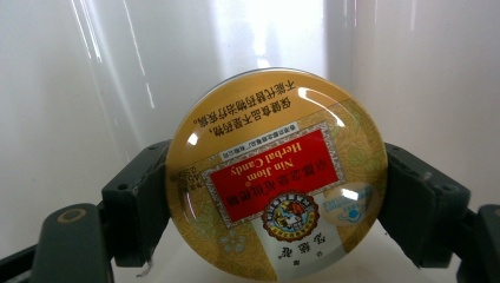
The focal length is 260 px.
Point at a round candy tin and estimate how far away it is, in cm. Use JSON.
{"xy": [276, 158], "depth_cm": 7.7}
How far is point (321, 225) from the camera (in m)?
0.081
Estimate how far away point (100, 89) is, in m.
0.140
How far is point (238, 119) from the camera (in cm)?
7.4
